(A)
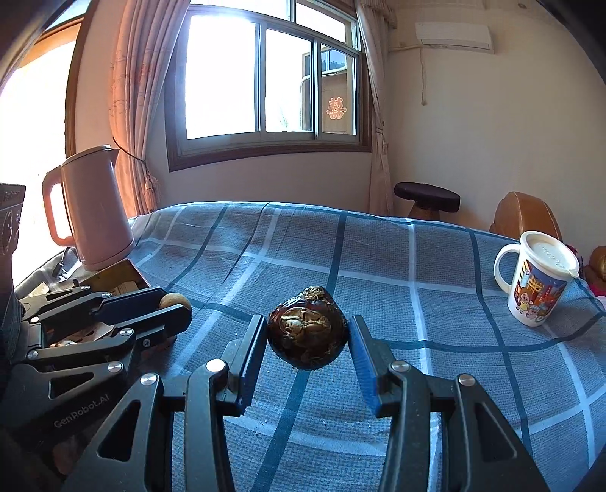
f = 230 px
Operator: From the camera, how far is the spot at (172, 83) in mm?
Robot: roughly 750 mm
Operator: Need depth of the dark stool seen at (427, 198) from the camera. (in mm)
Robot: roughly 1630 mm
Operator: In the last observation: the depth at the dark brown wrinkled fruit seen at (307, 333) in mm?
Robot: roughly 107 mm
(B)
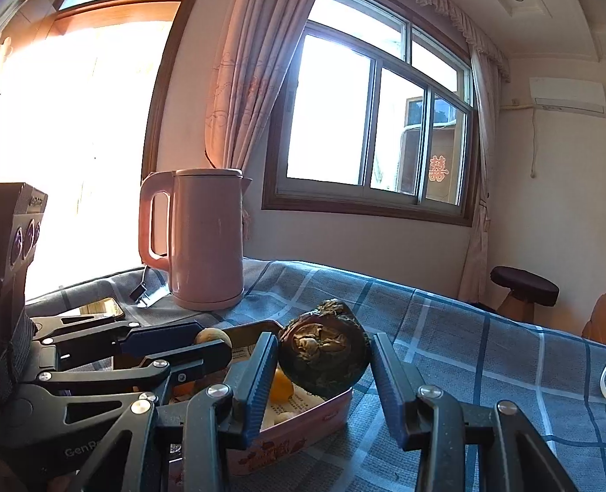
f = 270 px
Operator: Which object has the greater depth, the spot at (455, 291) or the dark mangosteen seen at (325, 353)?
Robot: the spot at (455, 291)
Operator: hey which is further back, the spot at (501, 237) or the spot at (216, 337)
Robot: the spot at (501, 237)
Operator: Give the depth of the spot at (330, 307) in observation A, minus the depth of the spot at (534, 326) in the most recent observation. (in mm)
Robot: -175 mm
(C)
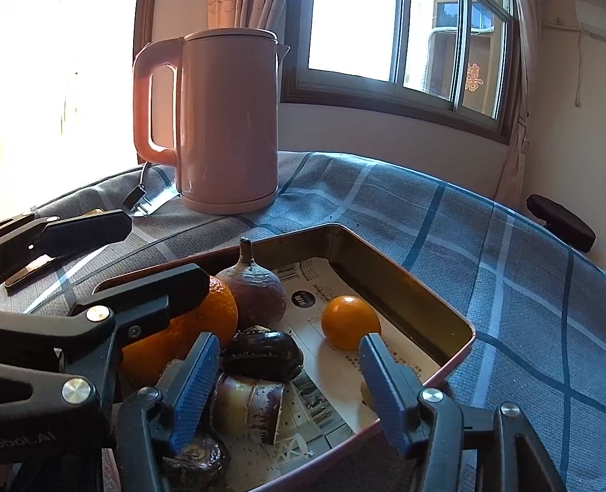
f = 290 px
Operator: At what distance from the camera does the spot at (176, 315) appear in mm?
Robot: roughly 100 mm
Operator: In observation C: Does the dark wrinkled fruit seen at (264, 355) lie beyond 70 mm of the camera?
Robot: yes
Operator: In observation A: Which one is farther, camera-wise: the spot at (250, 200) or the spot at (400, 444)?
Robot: the spot at (250, 200)
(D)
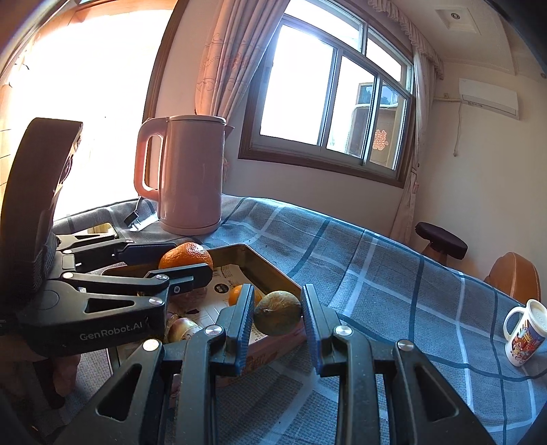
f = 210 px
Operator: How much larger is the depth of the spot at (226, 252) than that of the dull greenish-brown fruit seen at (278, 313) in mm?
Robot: roughly 174 mm
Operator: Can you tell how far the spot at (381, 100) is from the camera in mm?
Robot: roughly 1504 mm
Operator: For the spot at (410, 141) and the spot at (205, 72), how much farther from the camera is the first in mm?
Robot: roughly 1006 mm
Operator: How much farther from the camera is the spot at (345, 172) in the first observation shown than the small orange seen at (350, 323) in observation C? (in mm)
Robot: 1740 mm
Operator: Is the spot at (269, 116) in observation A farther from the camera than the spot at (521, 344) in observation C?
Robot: yes
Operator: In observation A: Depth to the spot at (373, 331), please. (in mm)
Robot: roughly 212 mm
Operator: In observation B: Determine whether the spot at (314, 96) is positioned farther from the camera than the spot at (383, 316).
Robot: yes
